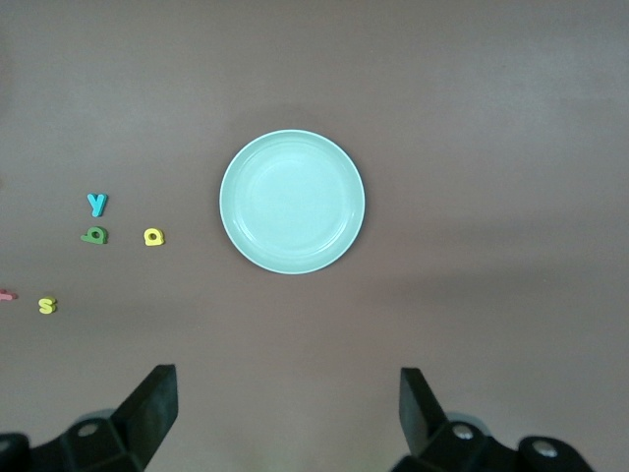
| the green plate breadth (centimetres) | 20 |
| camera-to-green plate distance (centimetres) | 54 |
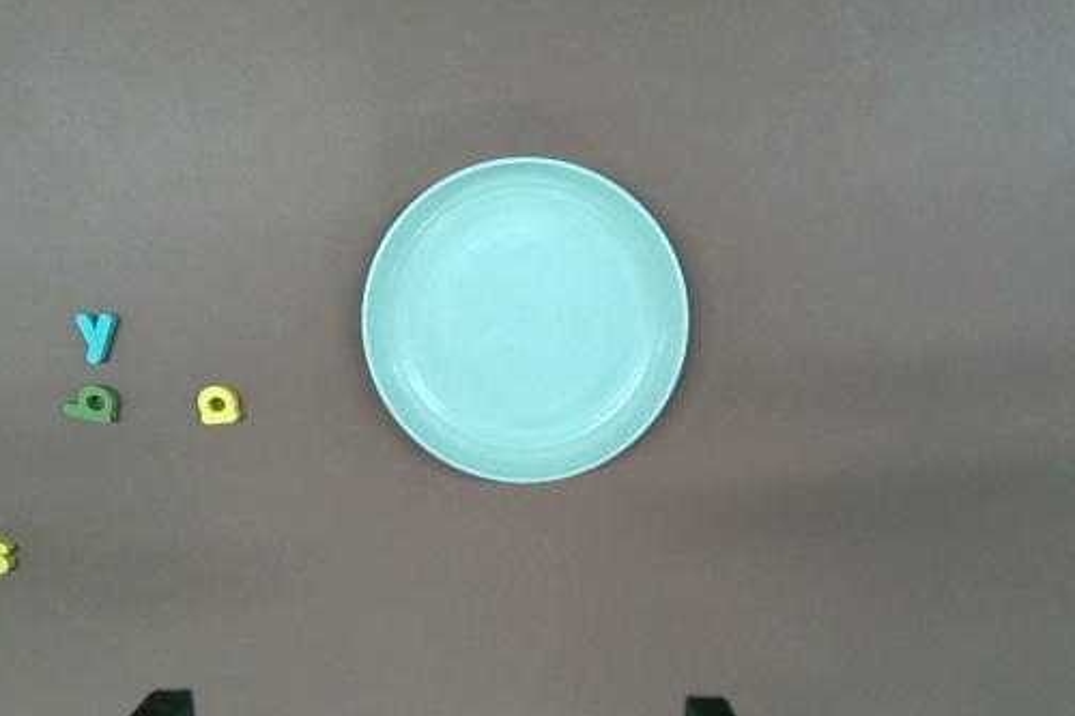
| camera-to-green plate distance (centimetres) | 53 |
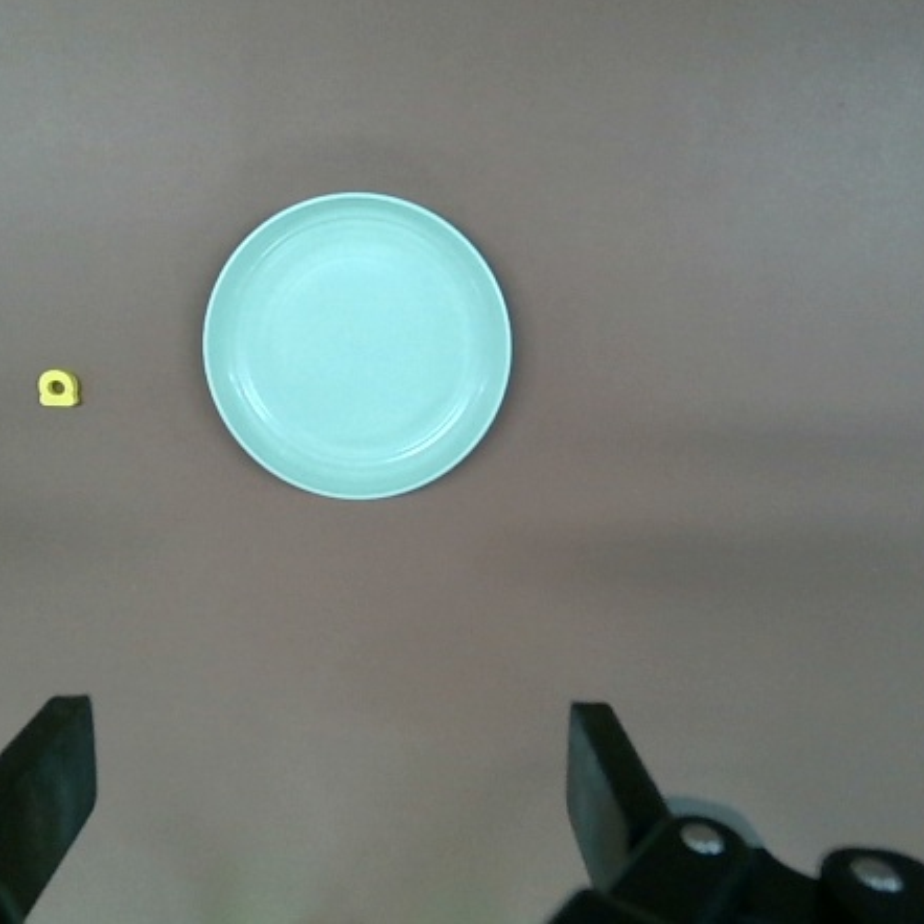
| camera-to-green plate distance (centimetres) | 54 |
